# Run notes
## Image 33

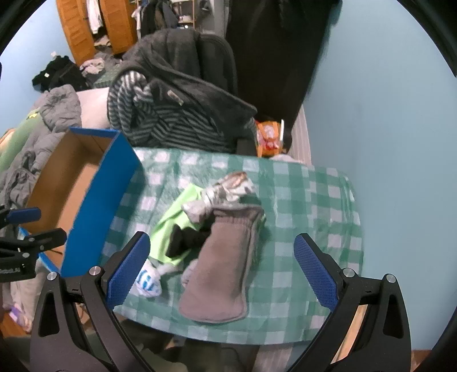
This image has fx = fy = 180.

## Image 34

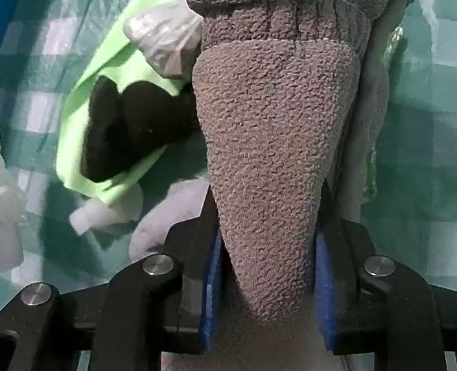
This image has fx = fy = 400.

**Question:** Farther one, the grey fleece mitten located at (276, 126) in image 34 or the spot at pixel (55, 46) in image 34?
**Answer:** the spot at pixel (55, 46) in image 34

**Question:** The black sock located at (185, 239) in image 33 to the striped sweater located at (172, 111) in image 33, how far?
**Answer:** 45.9 cm

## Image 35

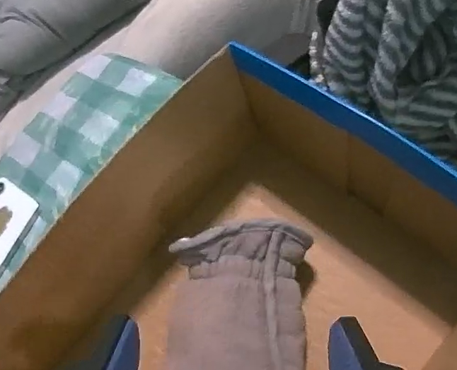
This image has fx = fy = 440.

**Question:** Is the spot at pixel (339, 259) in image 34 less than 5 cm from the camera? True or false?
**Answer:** false

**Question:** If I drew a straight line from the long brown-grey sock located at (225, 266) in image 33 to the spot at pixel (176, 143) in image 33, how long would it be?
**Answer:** 49.4 cm

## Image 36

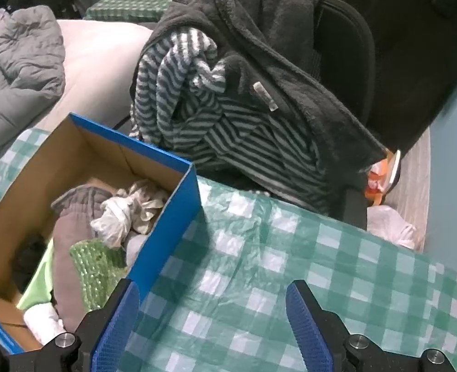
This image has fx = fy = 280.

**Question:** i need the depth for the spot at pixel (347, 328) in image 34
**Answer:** 7.0 cm

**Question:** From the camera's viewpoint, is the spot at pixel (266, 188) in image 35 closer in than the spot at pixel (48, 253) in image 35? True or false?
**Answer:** false

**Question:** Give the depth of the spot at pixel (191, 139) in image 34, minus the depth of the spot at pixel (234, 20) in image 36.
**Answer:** -19.3 cm

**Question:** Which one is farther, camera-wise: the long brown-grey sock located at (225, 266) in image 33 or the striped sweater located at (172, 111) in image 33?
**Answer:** the striped sweater

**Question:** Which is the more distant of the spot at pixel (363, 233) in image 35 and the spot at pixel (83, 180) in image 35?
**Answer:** the spot at pixel (83, 180) in image 35

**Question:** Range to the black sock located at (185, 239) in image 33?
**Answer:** 27.6 cm

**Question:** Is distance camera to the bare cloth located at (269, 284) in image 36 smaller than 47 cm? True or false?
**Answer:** true

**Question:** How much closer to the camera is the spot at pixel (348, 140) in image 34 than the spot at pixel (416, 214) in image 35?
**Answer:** 14.8 cm

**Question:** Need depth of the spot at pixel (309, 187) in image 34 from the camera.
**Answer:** 10.2 cm

